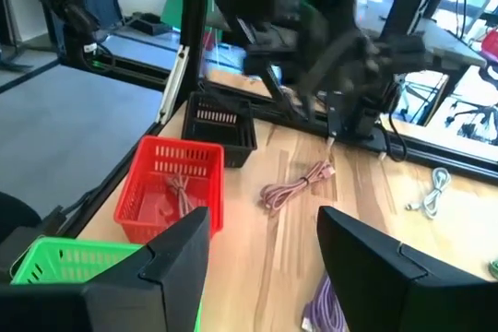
Operator: Determine how far the end effector tips are from the red basket at pixel (167,157). (in metres)
Robot: 0.344
Operator: Need the left-right offset of the green basket at pixel (63,259) wrt the fingertips. (in metres) Positive means left.
Robot: +0.181
Operator: Going 0.09m along the direction the fingers point: short of the green basket at pixel (63,259) still? Return a boolean.
Robot: True
Operator: Which direction, up or down in its own view, must the hand go to point right at the green basket at pixel (63,259)?
Robot: down
